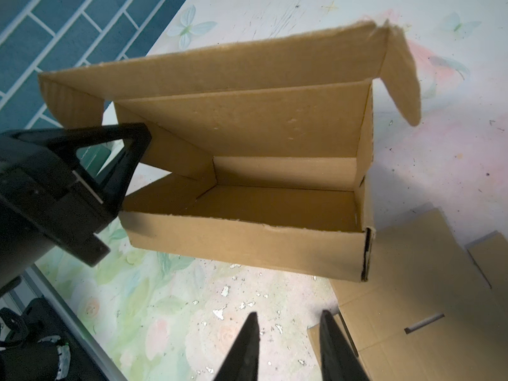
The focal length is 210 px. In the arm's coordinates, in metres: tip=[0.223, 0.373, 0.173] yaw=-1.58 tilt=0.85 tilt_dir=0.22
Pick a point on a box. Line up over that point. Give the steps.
Box: pixel (256, 113)
Spot straight below the gripper: (320, 299)
Error right in the picture ≈ -0.023 m
Error up in the picture ≈ 0.124 m
Picture right, in the arm's axes = (cos(yaw), sin(yaw)) = (cos(-1.58), sin(-1.58)) = (-0.009, -1.000)
Picture up, in the arm's axes = (-sin(yaw), cos(yaw)) = (1.000, -0.009)
Move = error right × picture right + error up × picture up = -0.023 × (-0.009, -1.000) + 0.124 × (1.000, -0.009) = (0.124, 0.022) m
Goal = tip + move = (0.223, 0.373) + (0.124, 0.022) = (0.347, 0.395) m
Length of the move = √(0.124² + 0.022²) = 0.126 m
Already lined up (within 0.02 m)? 0.126 ≥ 0.02, so no
